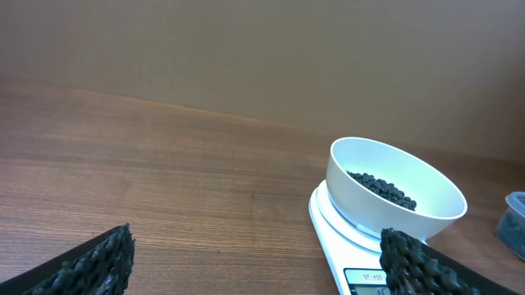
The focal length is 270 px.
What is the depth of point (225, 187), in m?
0.388
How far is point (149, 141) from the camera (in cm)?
44.3
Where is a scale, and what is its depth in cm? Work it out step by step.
Location: (350, 246)
Endpoints: (323, 250), (367, 233)
Apparent size = sqrt((367 - 323)^2 + (250 - 233)^2) = 47 px
Actual size ≈ 5.5 cm
Depth = focal length * actual size / apparent size = 270 * 5.5 / 47 = 31.6 cm
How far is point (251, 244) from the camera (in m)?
0.312
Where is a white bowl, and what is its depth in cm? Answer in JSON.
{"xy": [362, 156], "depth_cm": 40.9}
